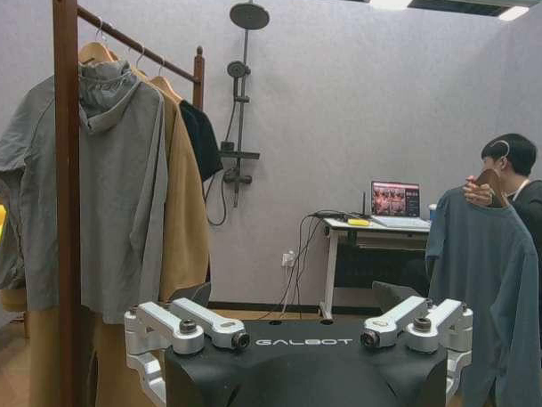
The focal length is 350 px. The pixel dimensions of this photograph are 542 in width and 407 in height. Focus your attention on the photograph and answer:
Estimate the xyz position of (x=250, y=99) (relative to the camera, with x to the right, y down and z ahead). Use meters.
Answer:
(-0.136, -0.695, 2.349)

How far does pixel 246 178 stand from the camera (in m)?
2.366

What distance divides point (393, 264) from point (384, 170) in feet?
2.131

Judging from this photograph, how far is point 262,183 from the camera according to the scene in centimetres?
241.5

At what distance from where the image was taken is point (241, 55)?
2313 mm

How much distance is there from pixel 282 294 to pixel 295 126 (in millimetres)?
1182

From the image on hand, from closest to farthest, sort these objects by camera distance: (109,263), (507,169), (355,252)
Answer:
(109,263)
(507,169)
(355,252)

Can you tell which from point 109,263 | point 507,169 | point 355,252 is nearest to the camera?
point 109,263

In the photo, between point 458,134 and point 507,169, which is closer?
point 507,169

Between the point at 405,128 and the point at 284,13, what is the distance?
1.122 metres

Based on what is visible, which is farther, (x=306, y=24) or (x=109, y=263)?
(x=306, y=24)

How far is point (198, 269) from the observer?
3.251 feet

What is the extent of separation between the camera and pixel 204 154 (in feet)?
3.781

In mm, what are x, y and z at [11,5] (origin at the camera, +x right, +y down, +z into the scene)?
(-1621, -1233, 2206)

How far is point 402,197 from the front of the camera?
2.291 meters

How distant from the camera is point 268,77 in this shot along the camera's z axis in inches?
92.10

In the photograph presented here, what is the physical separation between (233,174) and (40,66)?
4.629 ft

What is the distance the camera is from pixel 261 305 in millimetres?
2506

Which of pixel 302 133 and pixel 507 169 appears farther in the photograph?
pixel 302 133

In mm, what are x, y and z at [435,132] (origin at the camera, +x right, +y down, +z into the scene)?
(1156, -500, 2443)

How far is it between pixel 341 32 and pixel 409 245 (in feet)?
4.783

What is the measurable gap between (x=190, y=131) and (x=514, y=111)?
7.396 ft

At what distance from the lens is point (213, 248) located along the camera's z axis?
95.04 inches
